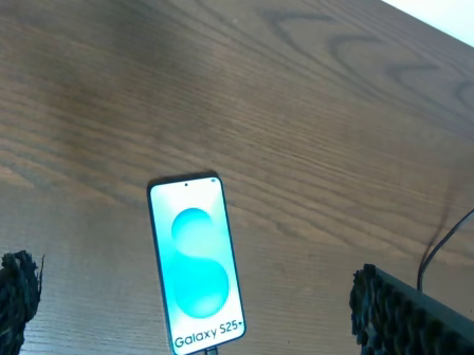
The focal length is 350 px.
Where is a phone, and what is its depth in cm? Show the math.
Position in the image: (186, 198)
Edges: (159, 268), (234, 257)
Apparent size = sqrt((234 - 159)^2 + (268 - 257)^2) = 76 px
Physical size ≈ 7.4 cm
Distance = focal length * physical size / apparent size = 350 * 7.4 / 76 = 34.1 cm
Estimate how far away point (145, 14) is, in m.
0.349
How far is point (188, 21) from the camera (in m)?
0.366
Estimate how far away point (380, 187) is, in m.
0.430
